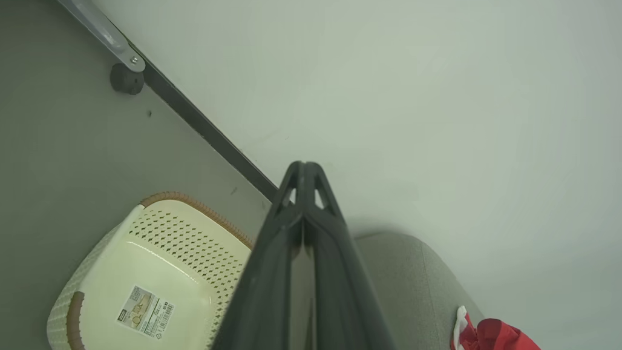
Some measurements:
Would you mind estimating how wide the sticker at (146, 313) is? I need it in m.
around 0.08m
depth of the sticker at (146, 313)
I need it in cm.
around 48cm
